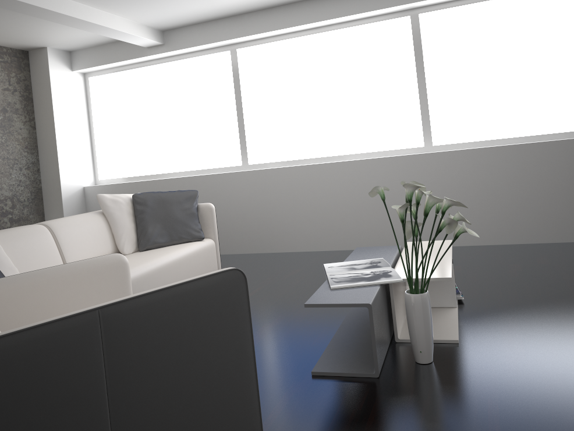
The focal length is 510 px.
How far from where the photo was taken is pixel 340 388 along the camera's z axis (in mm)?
2213

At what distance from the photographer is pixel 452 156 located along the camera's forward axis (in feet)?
15.2

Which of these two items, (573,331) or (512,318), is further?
(512,318)

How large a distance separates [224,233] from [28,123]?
102 inches

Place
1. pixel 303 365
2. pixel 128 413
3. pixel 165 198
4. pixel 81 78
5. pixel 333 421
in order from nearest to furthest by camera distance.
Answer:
1. pixel 128 413
2. pixel 333 421
3. pixel 303 365
4. pixel 165 198
5. pixel 81 78

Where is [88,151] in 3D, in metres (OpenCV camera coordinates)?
(-2.43, -0.79, 6.22)

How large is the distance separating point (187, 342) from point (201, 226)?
2874 millimetres

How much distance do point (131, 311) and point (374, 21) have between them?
4.35 metres

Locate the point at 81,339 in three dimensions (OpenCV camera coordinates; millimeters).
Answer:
(-472, 281, 1219)

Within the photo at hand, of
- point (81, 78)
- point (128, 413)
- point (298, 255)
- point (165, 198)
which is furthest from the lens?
point (81, 78)

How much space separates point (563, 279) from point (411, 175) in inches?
67.4

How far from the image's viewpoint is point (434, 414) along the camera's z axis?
1933 mm

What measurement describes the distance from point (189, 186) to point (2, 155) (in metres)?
2.00

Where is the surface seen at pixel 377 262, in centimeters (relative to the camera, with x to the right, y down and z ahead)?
(50, 26, 290)

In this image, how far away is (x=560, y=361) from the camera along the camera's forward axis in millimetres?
2234

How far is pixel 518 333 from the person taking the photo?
2584 millimetres

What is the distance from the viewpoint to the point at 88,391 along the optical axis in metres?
1.23

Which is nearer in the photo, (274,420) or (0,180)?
(274,420)

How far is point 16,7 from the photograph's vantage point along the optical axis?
3844mm

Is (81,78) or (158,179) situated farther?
(81,78)

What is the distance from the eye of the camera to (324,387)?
224 centimetres

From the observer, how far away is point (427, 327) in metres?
2.32

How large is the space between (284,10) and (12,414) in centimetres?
461
